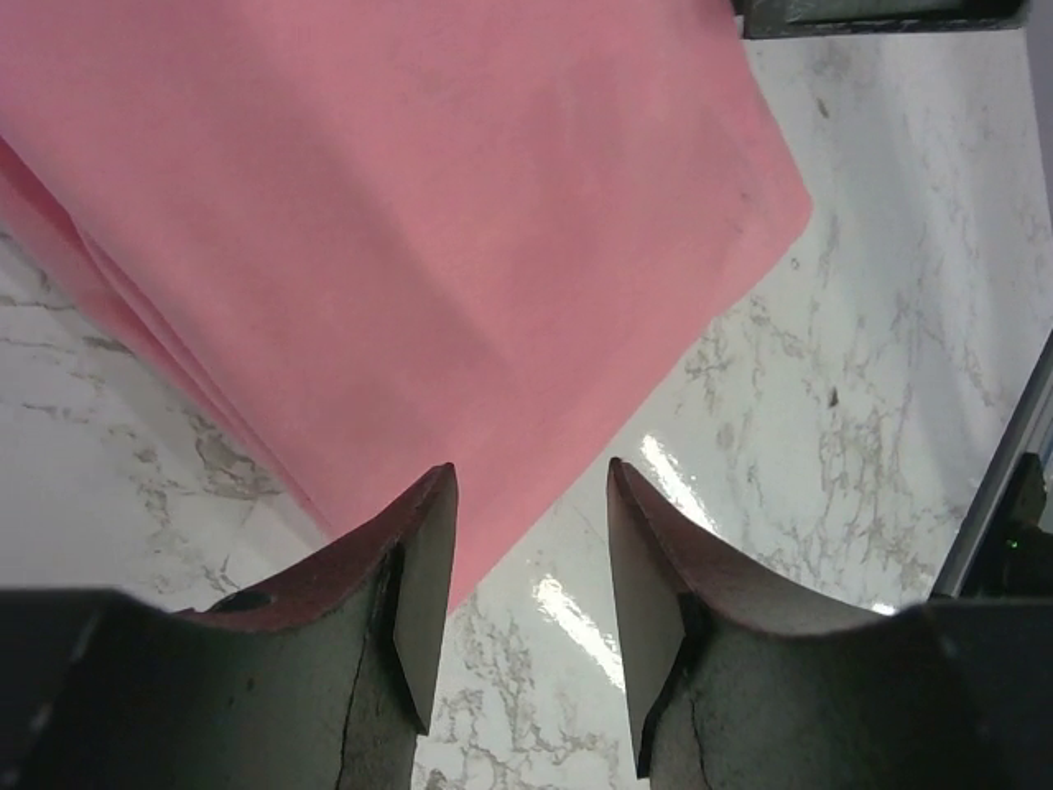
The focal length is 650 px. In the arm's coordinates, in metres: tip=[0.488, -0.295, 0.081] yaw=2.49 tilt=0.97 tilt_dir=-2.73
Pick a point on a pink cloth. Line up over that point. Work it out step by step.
Pink cloth: at (412, 237)
Where the gripper would land: (438, 453)
Offset right in the image ≈ -0.009 m
Offset up in the image ≈ 0.060 m
Image right, in the arm's axes = (cos(yaw), sin(yaw)) = (cos(2.49), sin(2.49)) = (-0.795, 0.606)
Image up, in the arm's axes = (-sin(yaw), cos(yaw)) = (-0.606, -0.795)
Move = offset right * image right + offset up * image up = -0.009 * (-0.795, 0.606) + 0.060 * (-0.606, -0.795) = (-0.029, -0.053) m
Target = tip + move = (0.488, -0.295) + (-0.029, -0.053) = (0.459, -0.348) m
Length of the move = sqrt((-0.029)^2 + (-0.053)^2) = 0.060 m
Lined up before moving (within 0.02 m)? 0.060 >= 0.02, so no
